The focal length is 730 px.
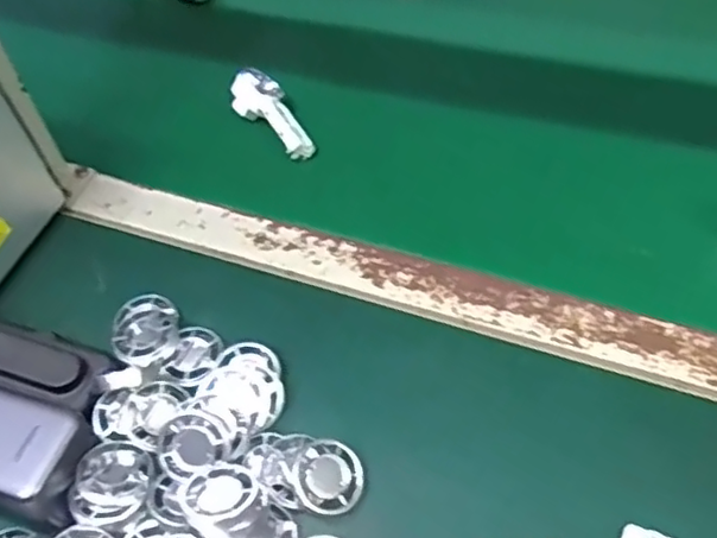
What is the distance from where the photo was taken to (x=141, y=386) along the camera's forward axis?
40.3cm

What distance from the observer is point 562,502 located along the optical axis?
394 millimetres

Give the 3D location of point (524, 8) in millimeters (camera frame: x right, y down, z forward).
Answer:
(147, -231, 685)

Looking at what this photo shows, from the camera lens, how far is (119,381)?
0.400 metres

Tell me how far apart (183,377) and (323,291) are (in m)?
0.107

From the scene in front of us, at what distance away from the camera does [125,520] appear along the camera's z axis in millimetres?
369

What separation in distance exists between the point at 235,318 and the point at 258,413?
92mm

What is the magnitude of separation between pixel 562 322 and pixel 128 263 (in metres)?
0.289

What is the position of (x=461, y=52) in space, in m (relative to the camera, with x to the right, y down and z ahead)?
(0.090, -0.191, 0.677)

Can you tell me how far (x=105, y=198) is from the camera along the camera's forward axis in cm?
55.1

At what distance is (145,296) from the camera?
1.548ft

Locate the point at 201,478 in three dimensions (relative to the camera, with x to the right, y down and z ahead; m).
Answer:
(-0.082, 0.109, 0.372)

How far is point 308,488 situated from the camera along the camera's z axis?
37.6 centimetres

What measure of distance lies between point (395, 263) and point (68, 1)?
0.421 metres

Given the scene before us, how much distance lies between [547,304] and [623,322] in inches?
1.76

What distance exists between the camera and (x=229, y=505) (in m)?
0.358

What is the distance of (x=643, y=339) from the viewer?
43.3cm

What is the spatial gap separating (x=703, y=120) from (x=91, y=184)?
1.550 feet
